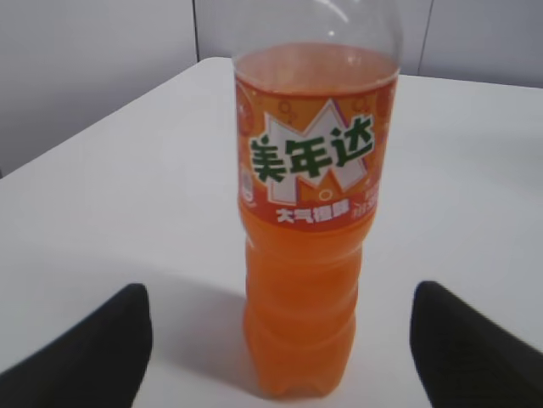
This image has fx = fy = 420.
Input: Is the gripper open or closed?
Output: The gripper is open, with its two fingers spread apart.
Input: depth from camera for the bottle at pixel (310, 256)
I need it in m. A rough figure will do.
Output: 0.17 m
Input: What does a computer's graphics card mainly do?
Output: A graphics card mainly produces the images that are shown on the screen.
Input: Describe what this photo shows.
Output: A plastic bottle of orange drink with a Chinese label stands upright on a plain, flat surface. The top of the bottle is cut off by the edge of the photo. Two dark, blurry shapes stick in from the lower corners.
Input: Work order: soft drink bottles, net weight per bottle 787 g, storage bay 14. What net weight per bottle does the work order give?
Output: The work order gives a net weight of 787 g per bottle.
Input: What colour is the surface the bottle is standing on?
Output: White or light grey
